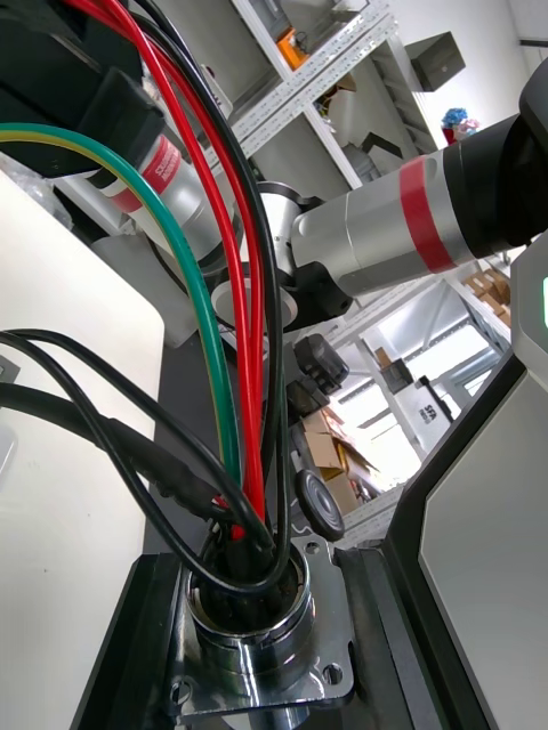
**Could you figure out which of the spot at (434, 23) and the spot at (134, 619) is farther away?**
The spot at (434, 23) lies farther out.

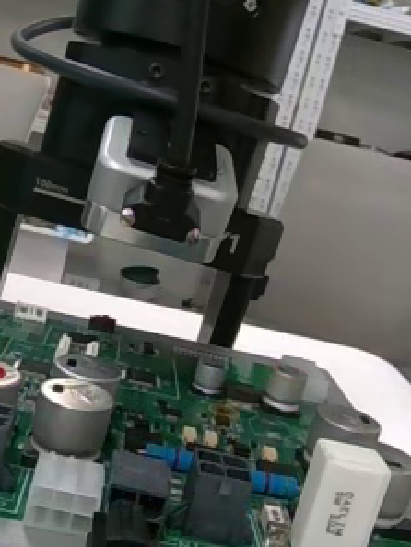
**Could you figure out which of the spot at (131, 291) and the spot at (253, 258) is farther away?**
The spot at (131, 291) lies farther out.

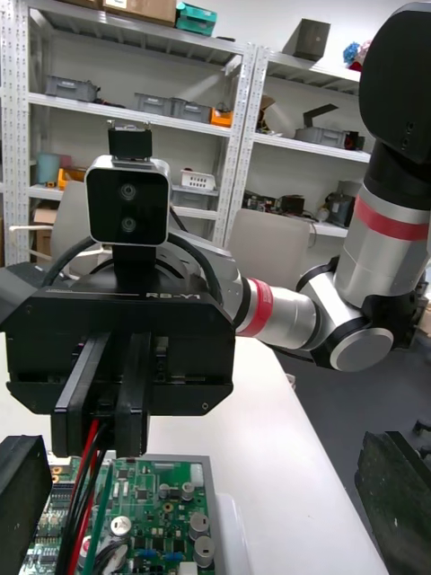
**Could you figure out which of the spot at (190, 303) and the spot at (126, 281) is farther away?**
The spot at (126, 281) lies farther out.

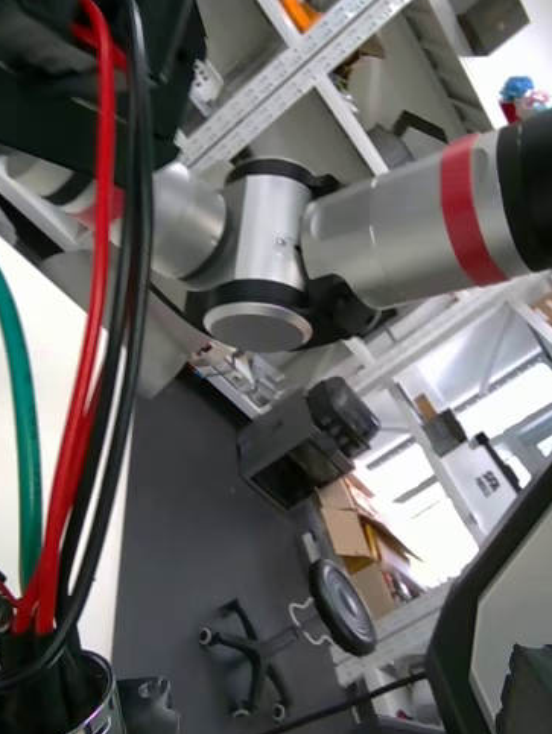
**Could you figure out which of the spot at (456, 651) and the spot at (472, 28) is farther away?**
The spot at (472, 28) lies farther out.

